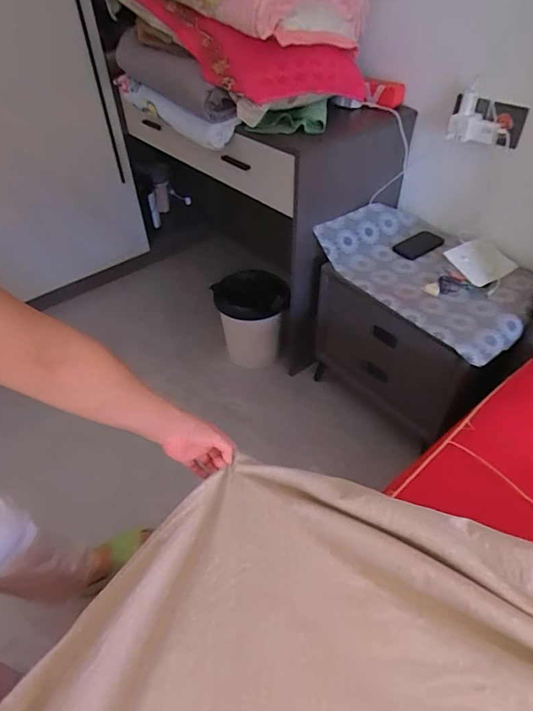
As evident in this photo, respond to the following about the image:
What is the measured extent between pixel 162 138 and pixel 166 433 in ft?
4.38

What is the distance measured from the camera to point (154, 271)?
2109mm

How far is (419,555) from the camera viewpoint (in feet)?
1.97

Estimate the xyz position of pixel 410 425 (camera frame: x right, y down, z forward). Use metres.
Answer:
(0.410, 0.201, 1.246)

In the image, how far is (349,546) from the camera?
60.7 cm

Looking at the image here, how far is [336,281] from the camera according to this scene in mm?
1250

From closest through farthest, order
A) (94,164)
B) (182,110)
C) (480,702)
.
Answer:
(480,702), (182,110), (94,164)

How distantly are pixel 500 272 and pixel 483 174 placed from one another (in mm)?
276

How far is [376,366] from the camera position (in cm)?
129.9

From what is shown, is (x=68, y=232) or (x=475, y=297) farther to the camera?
(x=68, y=232)

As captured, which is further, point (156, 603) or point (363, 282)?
point (363, 282)

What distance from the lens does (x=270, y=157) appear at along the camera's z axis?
117.3 centimetres

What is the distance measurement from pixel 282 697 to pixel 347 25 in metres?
1.51

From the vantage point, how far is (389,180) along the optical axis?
1.27 m

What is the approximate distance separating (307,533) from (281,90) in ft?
3.35

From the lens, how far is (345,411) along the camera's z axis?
1.44 meters

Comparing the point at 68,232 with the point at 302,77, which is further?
the point at 68,232

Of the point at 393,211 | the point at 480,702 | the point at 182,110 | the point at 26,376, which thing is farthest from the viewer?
the point at 393,211

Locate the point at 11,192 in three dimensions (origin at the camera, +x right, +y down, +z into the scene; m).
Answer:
(-1.178, -0.752, 2.022)

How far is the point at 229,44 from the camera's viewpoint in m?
1.08

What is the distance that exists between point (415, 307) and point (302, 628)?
2.580 ft

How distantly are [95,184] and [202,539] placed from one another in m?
1.81

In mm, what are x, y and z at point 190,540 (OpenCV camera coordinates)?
(-111, 270, 631)
